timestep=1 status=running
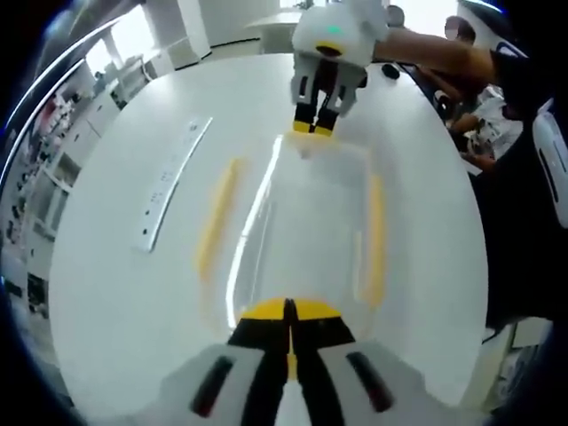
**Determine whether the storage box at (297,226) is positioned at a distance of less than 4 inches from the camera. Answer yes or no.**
no

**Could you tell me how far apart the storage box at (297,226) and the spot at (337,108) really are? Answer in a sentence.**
Between the storage box at (297,226) and the spot at (337,108), the distance is 5.9 inches.

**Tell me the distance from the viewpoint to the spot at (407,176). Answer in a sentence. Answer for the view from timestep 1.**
By my estimate, the spot at (407,176) is 10.2 inches from the camera.

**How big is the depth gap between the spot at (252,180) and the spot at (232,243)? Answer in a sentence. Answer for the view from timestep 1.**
The front-to-back separation from the spot at (232,243) back to the spot at (252,180) is 1.5 inches.

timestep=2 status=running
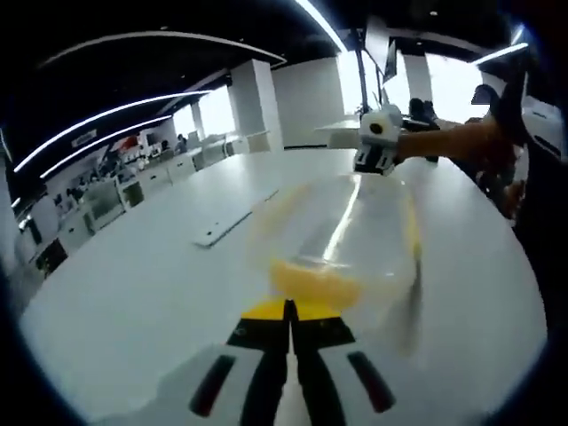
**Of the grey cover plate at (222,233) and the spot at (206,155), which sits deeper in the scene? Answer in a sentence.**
From the camera's viewpoint, the farther of the grey cover plate at (222,233) and the spot at (206,155) is the spot at (206,155).

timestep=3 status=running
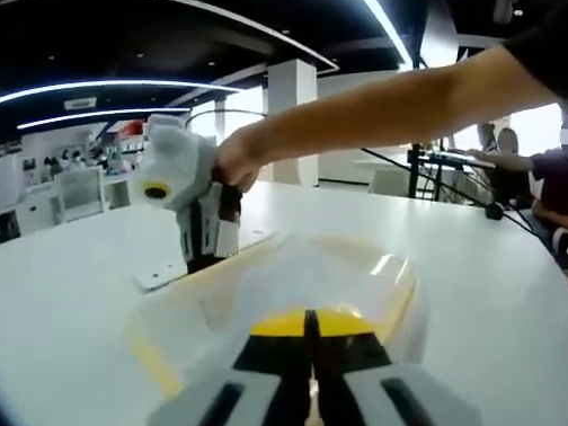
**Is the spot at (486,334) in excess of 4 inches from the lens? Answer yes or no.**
yes

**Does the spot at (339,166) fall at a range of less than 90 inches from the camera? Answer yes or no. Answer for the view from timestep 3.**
no

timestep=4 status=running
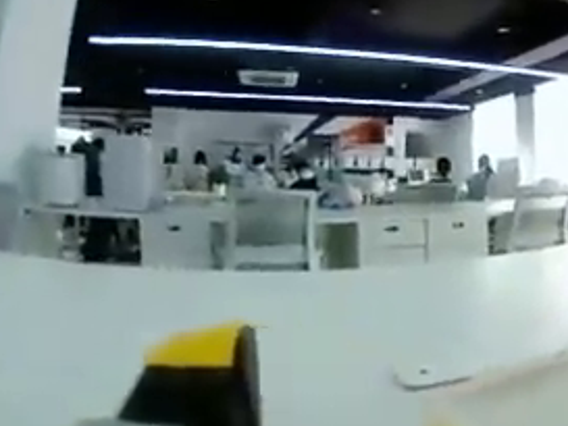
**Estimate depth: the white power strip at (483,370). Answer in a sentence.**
The distance from the camera to the white power strip at (483,370) is 16.5 inches.

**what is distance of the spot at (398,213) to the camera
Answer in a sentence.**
The spot at (398,213) appears at a camera distance of 96.8 inches.

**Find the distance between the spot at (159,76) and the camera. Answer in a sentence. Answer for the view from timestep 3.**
From where the picture was taken, the spot at (159,76) is about 157.6 inches away.

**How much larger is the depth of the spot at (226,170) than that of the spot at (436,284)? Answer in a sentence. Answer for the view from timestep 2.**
Taking the spot at (436,284) as the reference, the spot at (226,170) is farther away by 24.4 inches.

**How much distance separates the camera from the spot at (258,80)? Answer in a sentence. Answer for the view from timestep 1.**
The camera is separated from the spot at (258,80) by 16.2 inches.

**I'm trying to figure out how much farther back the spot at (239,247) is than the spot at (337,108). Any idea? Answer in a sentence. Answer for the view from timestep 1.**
The depth gap between the spot at (337,108) and the farther spot at (239,247) is 1.7 inches.

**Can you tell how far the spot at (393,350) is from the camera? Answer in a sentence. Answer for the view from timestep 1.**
The estimated depth of the spot at (393,350) from the camera is 6.1 inches.

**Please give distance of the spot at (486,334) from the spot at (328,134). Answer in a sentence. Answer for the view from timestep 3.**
Between the spot at (486,334) and the spot at (328,134), the distance is 10.6 inches.

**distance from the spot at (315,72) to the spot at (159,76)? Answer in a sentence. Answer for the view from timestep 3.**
From the spot at (315,72) to the spot at (159,76) it is 135.3 inches.

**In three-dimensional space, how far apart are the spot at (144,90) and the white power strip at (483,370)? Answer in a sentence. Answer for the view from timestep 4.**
Measured point to point, the spot at (144,90) and the white power strip at (483,370) are 246.0 inches apart.

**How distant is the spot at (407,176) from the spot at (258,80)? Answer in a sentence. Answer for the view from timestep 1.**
The spot at (407,176) lies at a distance from the spot at (258,80) of about 17.2 inches.

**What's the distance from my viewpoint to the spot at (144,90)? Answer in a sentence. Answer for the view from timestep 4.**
By my estimate, the spot at (144,90) is 234.3 inches from the camera.

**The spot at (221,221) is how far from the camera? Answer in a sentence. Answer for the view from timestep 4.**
By my estimate, the spot at (221,221) is 91.8 inches from the camera.

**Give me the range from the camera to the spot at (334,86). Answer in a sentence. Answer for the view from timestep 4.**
The camera sees the spot at (334,86) at a depth of 206.6 inches.

